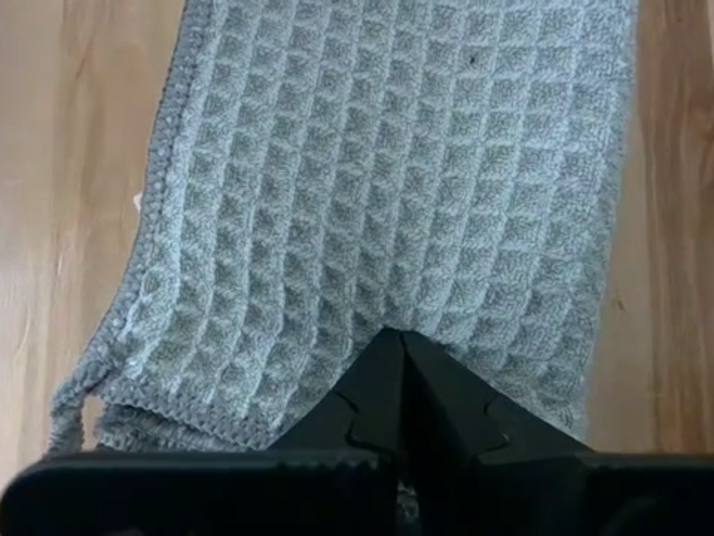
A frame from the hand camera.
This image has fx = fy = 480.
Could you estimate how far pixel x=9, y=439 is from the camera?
From the lens, pixel x=9, y=439 is about 115 mm away.
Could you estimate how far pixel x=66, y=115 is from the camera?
From the lens, pixel x=66, y=115 is about 120 mm away.
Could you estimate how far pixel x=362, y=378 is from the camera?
From the lens, pixel x=362, y=378 is about 79 mm away.
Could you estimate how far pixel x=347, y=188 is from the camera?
From the lens, pixel x=347, y=188 is about 107 mm away.
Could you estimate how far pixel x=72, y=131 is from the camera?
From the lens, pixel x=72, y=131 is about 120 mm away.
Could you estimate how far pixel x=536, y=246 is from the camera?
From the lens, pixel x=536, y=246 is about 99 mm away.
